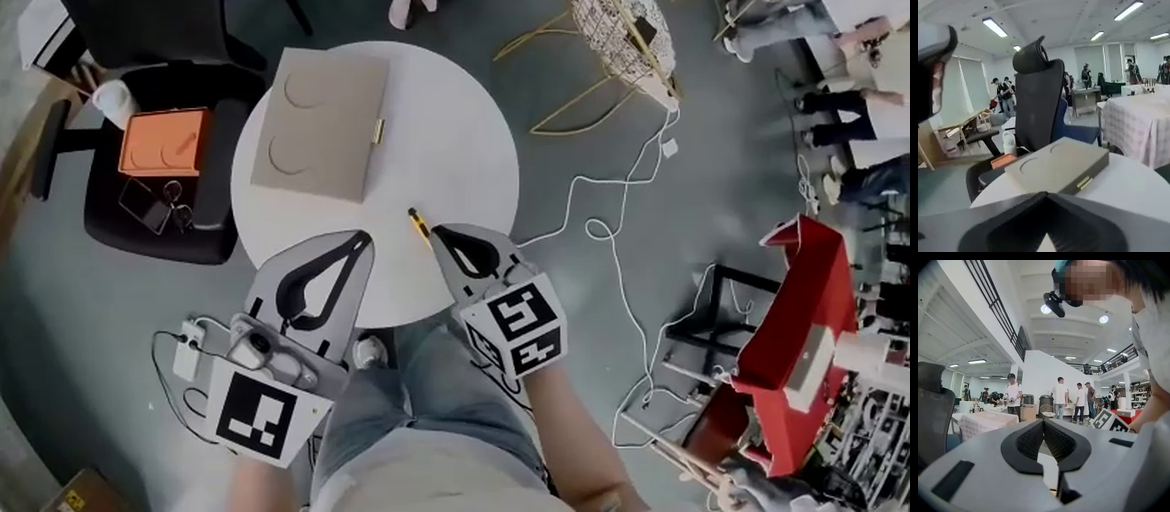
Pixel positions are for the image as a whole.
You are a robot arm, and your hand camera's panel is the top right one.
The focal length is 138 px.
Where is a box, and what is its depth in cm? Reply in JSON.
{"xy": [1057, 165], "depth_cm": 35.0}
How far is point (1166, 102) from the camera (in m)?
0.84
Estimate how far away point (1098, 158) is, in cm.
33.6
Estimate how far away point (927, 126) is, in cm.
231.2
